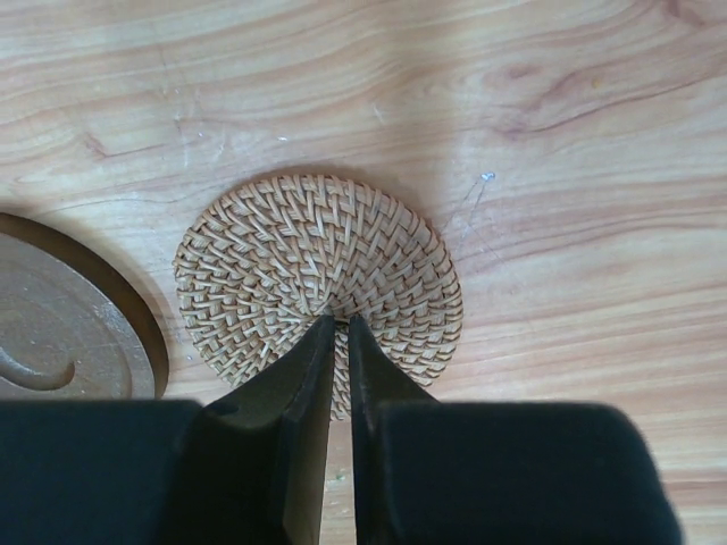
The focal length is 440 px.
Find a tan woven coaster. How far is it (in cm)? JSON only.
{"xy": [289, 250], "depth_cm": 14.2}
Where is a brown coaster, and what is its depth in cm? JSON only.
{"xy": [80, 334], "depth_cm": 16.0}
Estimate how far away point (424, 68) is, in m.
0.12
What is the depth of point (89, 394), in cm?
17.6
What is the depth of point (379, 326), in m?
0.15
